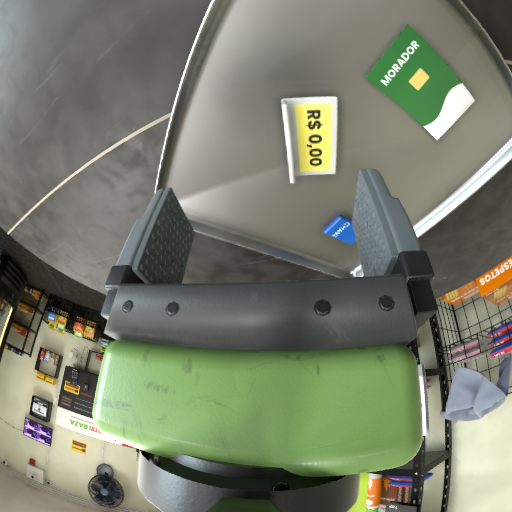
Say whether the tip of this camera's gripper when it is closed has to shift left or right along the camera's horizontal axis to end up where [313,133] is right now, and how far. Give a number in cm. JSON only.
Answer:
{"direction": "right", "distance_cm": 3.8}

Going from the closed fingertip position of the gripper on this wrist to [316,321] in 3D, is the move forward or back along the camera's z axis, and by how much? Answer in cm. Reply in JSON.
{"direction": "back", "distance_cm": 6.8}

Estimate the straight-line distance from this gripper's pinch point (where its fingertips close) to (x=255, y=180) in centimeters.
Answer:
9.4

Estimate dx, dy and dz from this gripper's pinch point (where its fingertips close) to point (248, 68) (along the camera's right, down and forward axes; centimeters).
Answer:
(-1.0, -9.7, 0.3)

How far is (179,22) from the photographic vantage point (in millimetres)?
108

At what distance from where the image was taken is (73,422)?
221.5cm

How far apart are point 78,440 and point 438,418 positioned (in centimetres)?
403.2

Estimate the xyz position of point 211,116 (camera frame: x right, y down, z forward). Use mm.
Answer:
(-33, -105, 163)

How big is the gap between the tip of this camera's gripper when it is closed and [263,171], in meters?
0.09

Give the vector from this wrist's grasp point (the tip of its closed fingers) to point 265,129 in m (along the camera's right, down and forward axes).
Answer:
(0.002, -0.068, 0.043)

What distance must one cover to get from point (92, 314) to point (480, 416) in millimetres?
4246

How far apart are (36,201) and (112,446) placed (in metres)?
3.84

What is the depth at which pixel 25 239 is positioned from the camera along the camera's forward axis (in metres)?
0.33

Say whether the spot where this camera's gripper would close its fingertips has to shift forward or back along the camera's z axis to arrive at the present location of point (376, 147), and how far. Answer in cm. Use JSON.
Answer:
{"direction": "forward", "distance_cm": 4.4}

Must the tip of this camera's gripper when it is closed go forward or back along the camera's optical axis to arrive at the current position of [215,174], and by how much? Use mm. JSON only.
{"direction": "forward", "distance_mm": 81}

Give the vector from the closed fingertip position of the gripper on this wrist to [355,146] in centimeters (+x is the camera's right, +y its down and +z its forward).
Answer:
(7.5, -6.0, 4.6)

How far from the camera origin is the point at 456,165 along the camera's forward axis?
167 mm

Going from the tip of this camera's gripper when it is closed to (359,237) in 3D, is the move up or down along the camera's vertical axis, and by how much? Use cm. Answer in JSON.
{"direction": "down", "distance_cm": 1.9}

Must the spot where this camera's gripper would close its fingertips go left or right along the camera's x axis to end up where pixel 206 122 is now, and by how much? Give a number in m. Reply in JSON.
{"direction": "left", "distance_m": 0.043}

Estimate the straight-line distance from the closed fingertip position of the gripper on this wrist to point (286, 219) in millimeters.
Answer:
127
